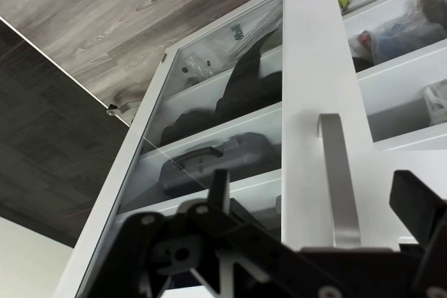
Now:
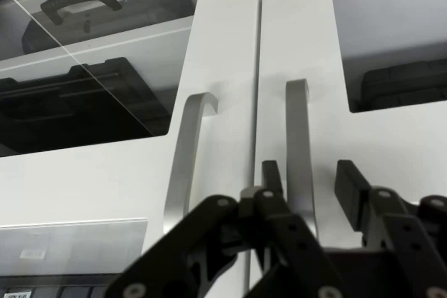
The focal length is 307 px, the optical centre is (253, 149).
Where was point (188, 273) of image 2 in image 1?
on the gripper
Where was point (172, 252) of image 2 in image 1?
on the gripper
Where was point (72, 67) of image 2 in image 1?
hidden
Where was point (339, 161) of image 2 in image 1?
moved
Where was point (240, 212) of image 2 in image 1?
on the gripper
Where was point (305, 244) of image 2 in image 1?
on the gripper
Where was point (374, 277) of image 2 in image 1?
on the gripper
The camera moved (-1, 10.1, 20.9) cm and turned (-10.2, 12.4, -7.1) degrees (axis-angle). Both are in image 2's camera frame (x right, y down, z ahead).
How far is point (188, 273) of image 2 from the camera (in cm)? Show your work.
In image 1: it moves with the camera, so can't triangulate
Depth by eye ≈ 8.6 cm
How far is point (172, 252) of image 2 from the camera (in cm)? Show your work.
In image 1: it moves with the camera, so can't triangulate
Depth by eye ≈ 9.1 cm
